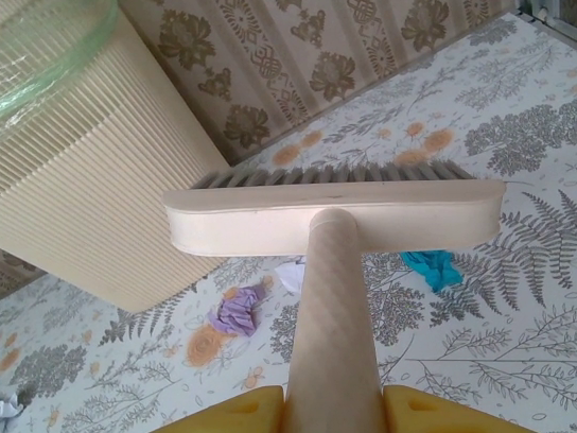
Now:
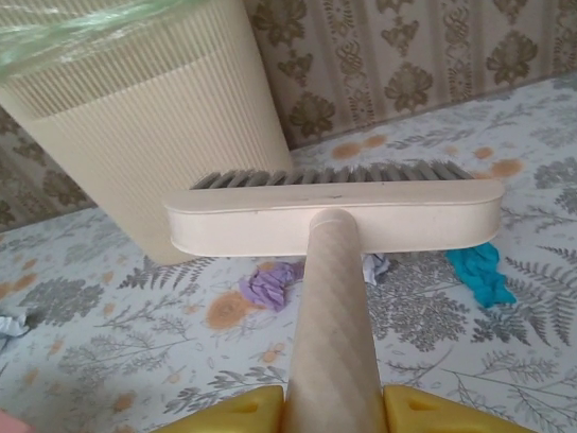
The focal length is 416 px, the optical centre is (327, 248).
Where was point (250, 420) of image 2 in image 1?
on the gripper
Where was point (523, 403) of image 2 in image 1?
[484, 376]
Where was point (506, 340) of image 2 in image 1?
[461, 317]
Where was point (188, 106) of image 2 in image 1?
[108, 167]
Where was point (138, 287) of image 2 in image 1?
[117, 340]
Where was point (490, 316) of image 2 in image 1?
[444, 297]
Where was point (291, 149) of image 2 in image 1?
[233, 164]
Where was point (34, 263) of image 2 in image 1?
[15, 338]
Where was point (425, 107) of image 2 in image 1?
[354, 91]
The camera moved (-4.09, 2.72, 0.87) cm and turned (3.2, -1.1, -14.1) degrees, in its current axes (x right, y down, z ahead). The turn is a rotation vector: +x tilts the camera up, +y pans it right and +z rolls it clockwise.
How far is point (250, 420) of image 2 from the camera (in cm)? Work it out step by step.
Same point in image 1: it moves with the camera, so can't triangulate
Depth ≈ 7.6 cm
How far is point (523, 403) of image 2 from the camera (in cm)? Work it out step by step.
Same point in image 1: (484, 376)
Lens distortion: small
Corrected for the turn = (484, 376) rotated by (-3.2, 1.1, 14.1) degrees = (457, 439)
Disparity in x = 457 - 523 = -66 px
Pixels from centre = 457 - 327 = 130 px
Depth = (focal length · move right - pixels from centre · move ahead) / disparity = (416 · (-4.09) - 130 · 0.87) / (-66) = (-1701.44 - 113.1) / (-66) = -1814.54 / (-66) = 27.5 cm
